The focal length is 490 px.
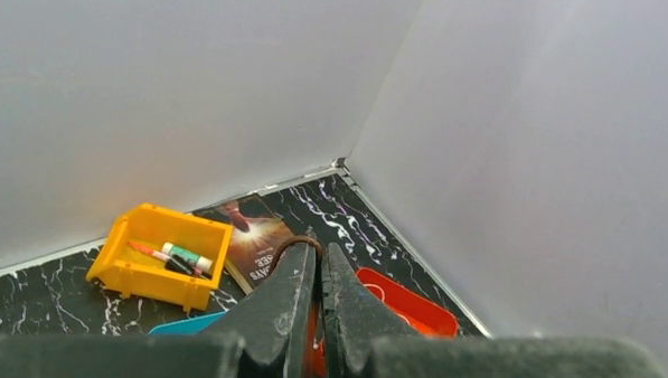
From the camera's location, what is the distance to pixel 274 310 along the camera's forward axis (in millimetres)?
87

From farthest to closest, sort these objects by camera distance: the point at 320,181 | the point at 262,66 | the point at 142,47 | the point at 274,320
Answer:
the point at 320,181 → the point at 262,66 → the point at 142,47 → the point at 274,320

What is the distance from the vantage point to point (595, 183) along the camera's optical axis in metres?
0.702

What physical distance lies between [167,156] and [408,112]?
456 millimetres

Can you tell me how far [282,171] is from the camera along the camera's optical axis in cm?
97.1

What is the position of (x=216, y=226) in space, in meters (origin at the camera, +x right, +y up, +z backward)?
(-0.181, -0.057, -0.741)

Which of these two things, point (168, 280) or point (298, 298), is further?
point (168, 280)

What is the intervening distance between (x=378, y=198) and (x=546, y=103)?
420mm

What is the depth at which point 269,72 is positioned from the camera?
76.2 centimetres

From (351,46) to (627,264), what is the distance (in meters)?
0.547

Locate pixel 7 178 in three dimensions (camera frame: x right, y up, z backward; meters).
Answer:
(-0.414, 0.014, -0.599)

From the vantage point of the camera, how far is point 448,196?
91.2 centimetres

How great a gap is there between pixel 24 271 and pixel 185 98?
13.15 inches

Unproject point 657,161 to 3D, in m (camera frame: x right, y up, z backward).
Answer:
(0.424, 0.036, -0.637)

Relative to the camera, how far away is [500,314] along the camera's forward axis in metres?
0.882

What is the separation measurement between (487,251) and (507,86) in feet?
0.956

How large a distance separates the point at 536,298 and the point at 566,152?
0.257 metres

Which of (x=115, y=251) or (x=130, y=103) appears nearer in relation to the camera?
(x=130, y=103)

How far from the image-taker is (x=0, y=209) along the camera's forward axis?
62.3cm

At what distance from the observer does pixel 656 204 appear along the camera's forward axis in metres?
0.650

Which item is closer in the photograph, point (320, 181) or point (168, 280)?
point (168, 280)

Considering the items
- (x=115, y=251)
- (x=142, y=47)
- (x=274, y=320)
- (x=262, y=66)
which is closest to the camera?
(x=274, y=320)

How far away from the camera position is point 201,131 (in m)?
0.757
